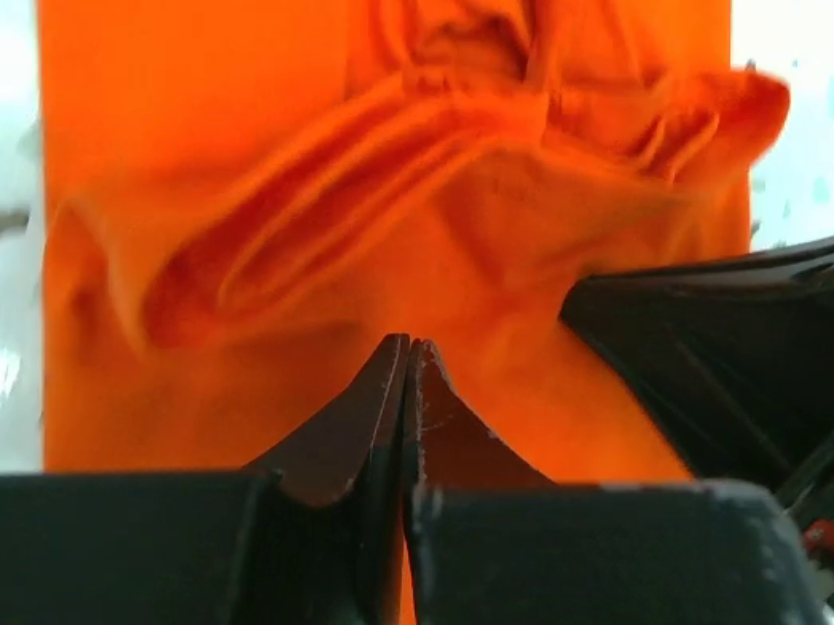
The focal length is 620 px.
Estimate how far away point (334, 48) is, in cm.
16.3
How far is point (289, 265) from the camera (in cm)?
14.6
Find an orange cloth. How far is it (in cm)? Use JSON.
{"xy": [364, 99], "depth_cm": 14.9}
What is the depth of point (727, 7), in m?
0.23
